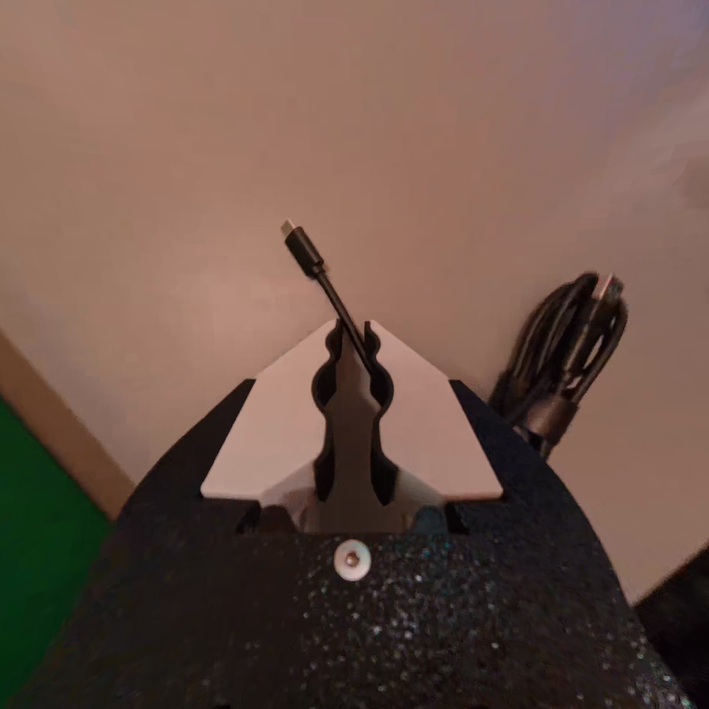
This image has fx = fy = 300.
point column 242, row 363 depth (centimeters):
15
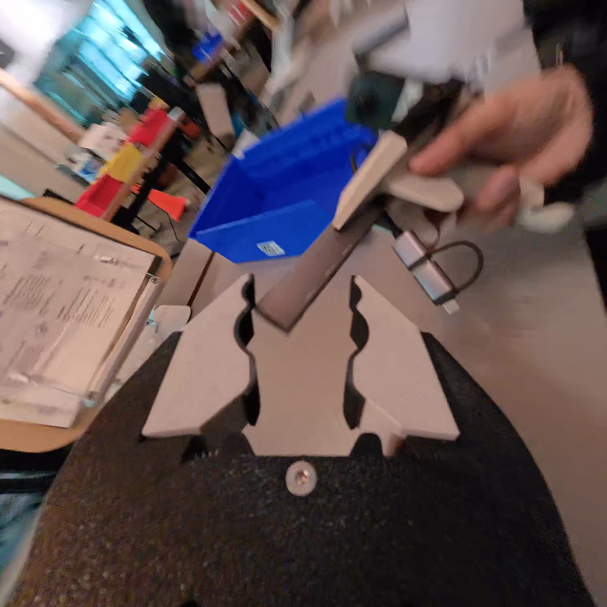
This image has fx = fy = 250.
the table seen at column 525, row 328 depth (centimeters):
22
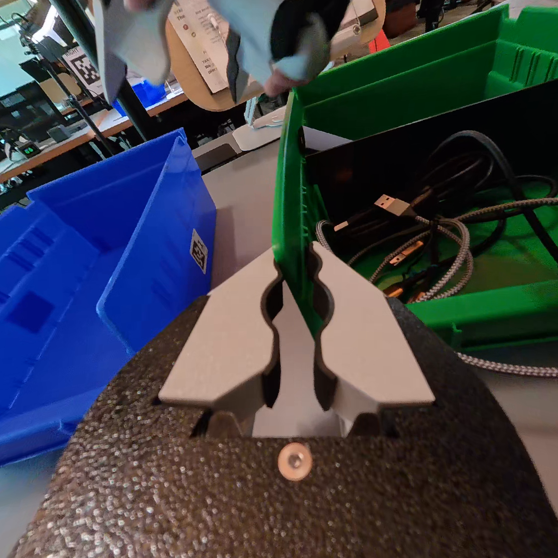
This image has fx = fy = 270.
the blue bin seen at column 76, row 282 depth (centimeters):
37
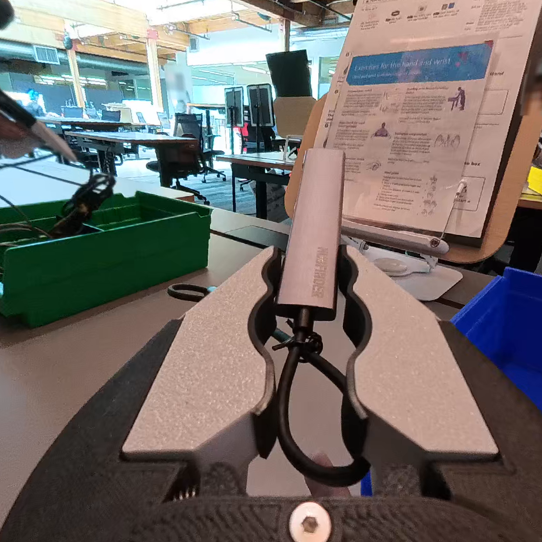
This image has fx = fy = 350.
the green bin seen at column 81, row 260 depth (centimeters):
45
